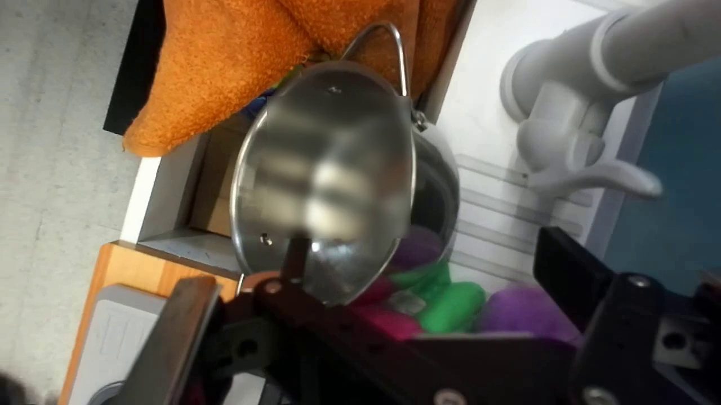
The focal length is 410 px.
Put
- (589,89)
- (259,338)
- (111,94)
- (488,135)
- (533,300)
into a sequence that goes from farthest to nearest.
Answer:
1. (111,94)
2. (488,135)
3. (533,300)
4. (589,89)
5. (259,338)

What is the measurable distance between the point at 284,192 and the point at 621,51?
0.154 metres

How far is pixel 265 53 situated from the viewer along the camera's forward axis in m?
0.206

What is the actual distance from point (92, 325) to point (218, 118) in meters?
0.134

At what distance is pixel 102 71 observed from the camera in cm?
76.8

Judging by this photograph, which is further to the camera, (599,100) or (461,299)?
(461,299)

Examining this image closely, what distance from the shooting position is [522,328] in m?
0.191

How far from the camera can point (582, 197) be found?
23.7cm

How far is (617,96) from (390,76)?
0.367ft

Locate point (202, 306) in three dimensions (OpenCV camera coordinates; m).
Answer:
(-0.038, 0.025, 0.099)

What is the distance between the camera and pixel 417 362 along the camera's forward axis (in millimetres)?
76

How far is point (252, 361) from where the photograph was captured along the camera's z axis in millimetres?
104

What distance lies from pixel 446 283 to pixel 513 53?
13.6 centimetres

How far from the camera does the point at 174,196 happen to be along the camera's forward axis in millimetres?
275

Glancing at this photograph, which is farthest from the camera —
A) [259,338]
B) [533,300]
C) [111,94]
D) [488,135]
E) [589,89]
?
[111,94]

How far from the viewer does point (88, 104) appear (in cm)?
77.3

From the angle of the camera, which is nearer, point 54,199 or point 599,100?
point 599,100

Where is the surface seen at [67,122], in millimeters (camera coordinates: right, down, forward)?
(-551, -152, 777)

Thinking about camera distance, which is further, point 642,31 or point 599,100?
point 599,100

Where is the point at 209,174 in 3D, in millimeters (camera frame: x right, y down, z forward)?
(-113, -22, 311)

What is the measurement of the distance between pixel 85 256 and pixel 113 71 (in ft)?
1.163

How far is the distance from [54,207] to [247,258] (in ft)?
2.576

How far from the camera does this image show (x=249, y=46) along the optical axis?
204 millimetres
